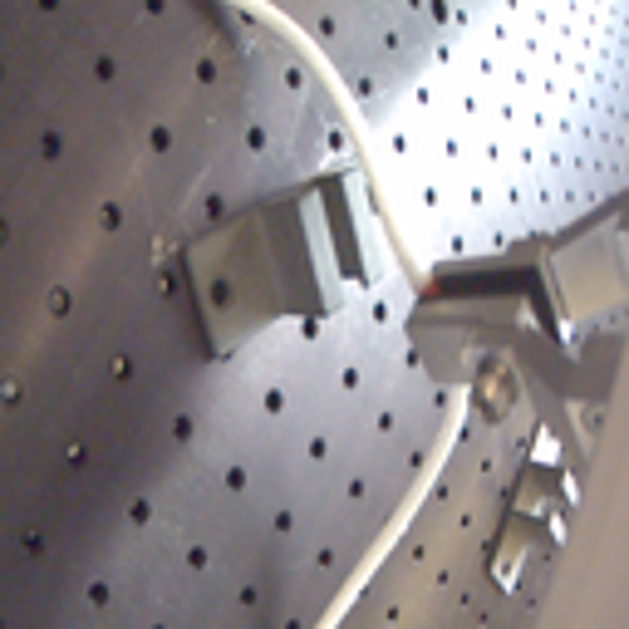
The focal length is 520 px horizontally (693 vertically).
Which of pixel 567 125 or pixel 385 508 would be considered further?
pixel 567 125

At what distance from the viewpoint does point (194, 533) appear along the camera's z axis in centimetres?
16.5

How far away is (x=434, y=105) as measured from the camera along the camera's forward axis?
228mm

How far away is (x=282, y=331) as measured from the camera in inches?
7.23

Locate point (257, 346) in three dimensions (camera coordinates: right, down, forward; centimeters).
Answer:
(-2.1, 0.7, 17.8)

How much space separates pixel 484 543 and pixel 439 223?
140 mm

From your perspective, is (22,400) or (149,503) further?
(149,503)

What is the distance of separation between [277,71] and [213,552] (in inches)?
5.13

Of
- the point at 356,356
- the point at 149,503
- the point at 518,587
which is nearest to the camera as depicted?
the point at 149,503

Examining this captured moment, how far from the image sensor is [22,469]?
132 millimetres

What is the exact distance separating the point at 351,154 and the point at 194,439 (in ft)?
0.332

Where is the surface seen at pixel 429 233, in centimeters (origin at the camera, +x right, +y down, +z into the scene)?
(5.0, -2.9, 22.8)

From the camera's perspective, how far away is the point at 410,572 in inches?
9.00

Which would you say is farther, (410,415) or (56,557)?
(410,415)

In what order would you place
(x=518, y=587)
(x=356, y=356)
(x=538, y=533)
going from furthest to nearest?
(x=518, y=587) → (x=538, y=533) → (x=356, y=356)

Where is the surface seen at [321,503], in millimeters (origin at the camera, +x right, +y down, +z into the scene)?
(1, 54, 196)

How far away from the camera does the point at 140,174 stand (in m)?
0.151

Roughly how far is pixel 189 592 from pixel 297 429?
2.33 inches

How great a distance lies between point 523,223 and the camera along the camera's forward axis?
275mm

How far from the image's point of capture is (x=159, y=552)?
15.8 cm

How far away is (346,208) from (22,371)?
106 millimetres

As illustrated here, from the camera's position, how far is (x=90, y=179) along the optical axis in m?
0.142
